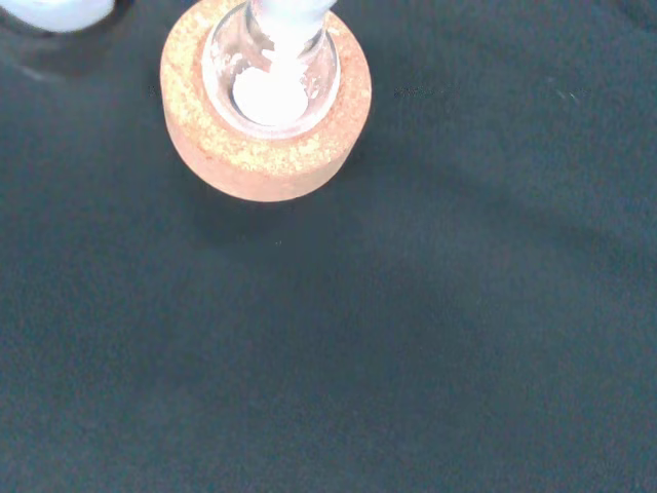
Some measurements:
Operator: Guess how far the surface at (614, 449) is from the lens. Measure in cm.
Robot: Approximately 25.9 cm
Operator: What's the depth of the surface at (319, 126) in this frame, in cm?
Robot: Approximately 23.4 cm
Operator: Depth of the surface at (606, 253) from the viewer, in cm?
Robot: Approximately 28.2 cm
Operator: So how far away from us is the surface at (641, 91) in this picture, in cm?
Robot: Approximately 30.9 cm
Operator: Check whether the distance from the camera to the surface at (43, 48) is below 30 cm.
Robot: Yes
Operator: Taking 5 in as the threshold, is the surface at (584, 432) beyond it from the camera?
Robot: Yes
